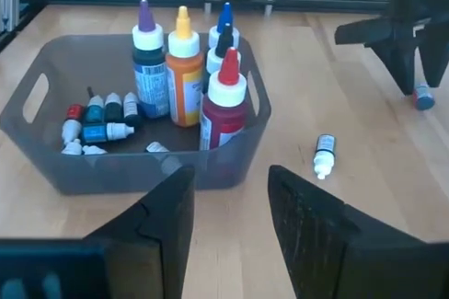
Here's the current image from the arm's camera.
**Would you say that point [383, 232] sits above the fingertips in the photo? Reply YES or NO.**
NO

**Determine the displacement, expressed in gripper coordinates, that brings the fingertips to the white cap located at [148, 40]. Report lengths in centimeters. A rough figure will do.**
6 cm left; 4 cm up; 17 cm forward

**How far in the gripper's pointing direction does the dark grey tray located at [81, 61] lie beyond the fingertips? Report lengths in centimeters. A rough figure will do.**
21 cm

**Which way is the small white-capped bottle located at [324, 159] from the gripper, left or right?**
Right

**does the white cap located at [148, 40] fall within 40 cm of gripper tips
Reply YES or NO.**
YES

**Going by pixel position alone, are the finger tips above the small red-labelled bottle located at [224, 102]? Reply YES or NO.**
NO

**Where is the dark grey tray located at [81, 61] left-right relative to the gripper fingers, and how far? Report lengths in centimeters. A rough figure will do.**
14 cm left

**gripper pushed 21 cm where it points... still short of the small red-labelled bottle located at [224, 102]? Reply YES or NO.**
NO

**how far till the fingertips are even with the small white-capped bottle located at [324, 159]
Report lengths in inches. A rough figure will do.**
6 in

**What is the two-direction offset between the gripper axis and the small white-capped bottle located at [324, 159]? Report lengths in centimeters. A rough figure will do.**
10 cm right; 6 cm down

